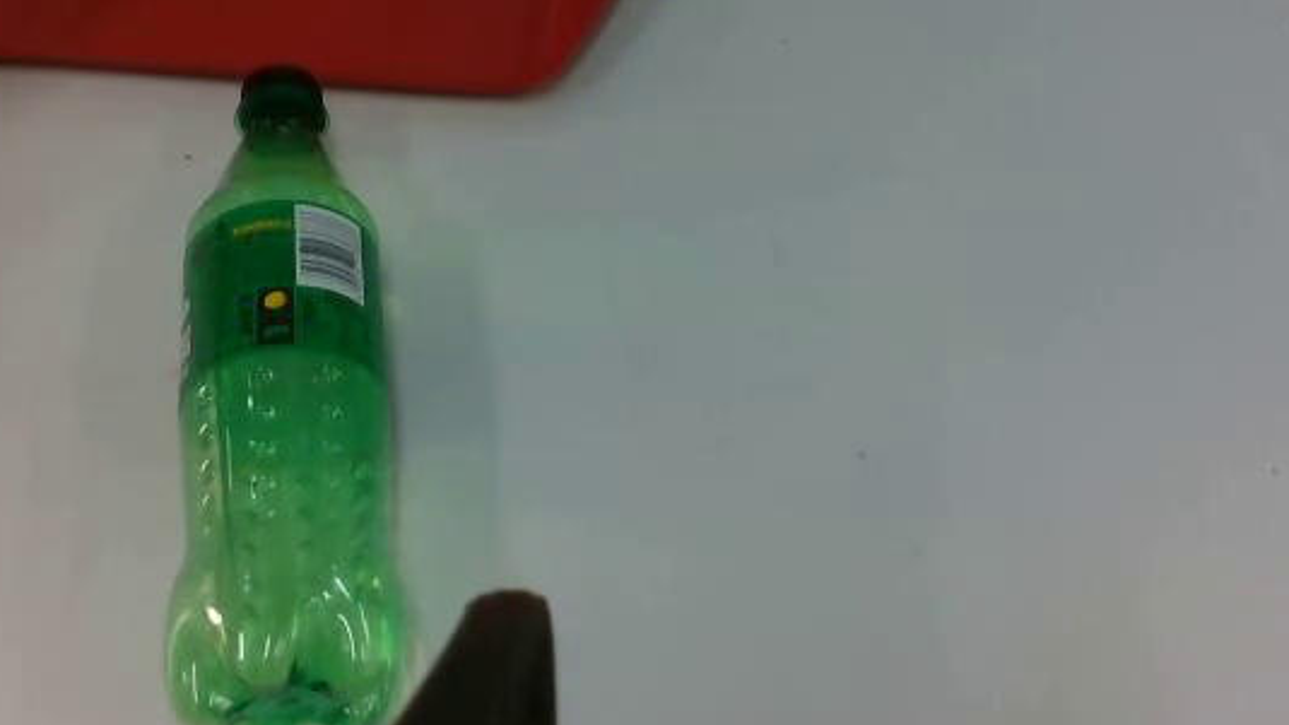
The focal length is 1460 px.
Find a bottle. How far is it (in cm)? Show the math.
Position in the image: (285, 603)
Endpoints: (181, 410), (389, 410)
Span in pixels = 389 - 181 = 208 px
True span ~ 5.9 cm
Distance = focal length * true span / span in pixels = 1460 * 5.9 / 208 = 41.4 cm
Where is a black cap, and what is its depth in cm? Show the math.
Position in the image: (278, 97)
Endpoints: (242, 96), (321, 102)
Span in pixels = sqrt((321 - 242)**2 + (102 - 96)**2) = 79 px
True span ~ 2.8 cm
Distance = focal length * true span / span in pixels = 1460 * 2.8 / 79 = 51.7 cm
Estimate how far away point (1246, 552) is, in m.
0.440
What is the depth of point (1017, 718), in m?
0.408
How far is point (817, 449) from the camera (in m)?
0.467
